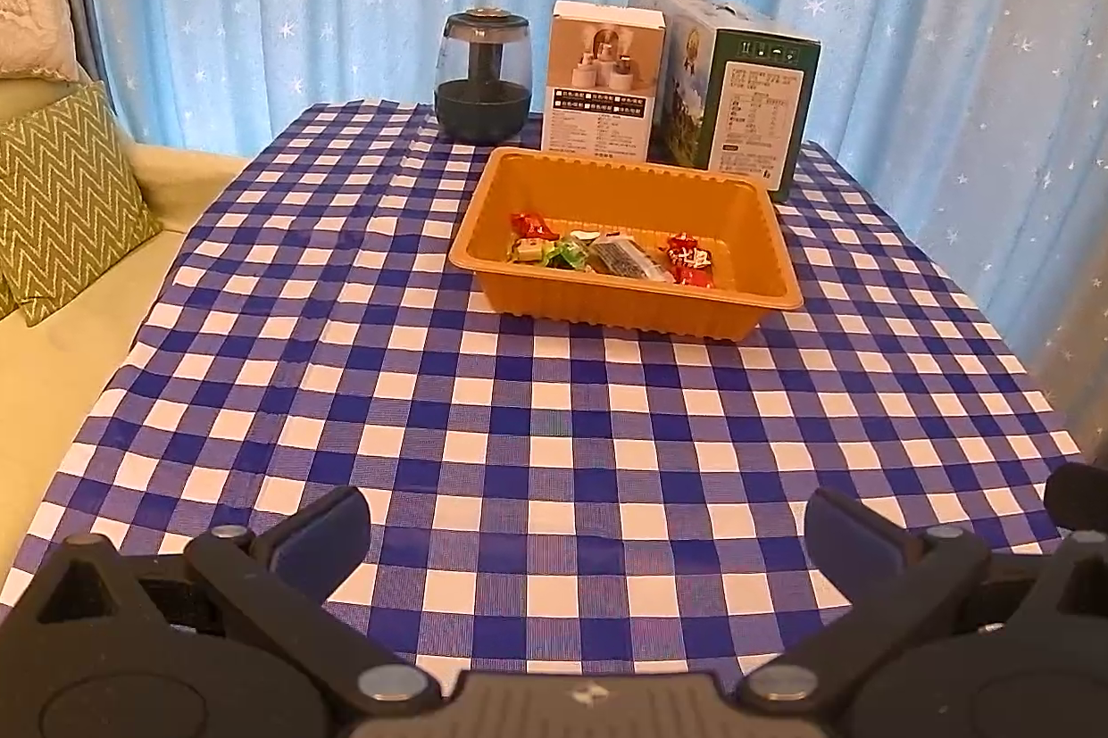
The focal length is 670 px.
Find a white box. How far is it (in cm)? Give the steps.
Position in the image: (603, 53)
Opposite edges: (546, 75), (656, 87)
Apparent size = sqrt((656 - 546)^2 + (87 - 75)^2) = 111 px
True size: about 13.2 cm
Depth = focal length * true size / apparent size = 670 * 13.2 / 111 = 79.7 cm
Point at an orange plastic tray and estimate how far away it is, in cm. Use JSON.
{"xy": [648, 202], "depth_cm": 65.6}
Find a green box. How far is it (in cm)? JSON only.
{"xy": [737, 77], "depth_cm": 67.5}
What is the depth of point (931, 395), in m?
0.515
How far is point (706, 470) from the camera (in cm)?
43.2
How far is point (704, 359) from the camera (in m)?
0.526
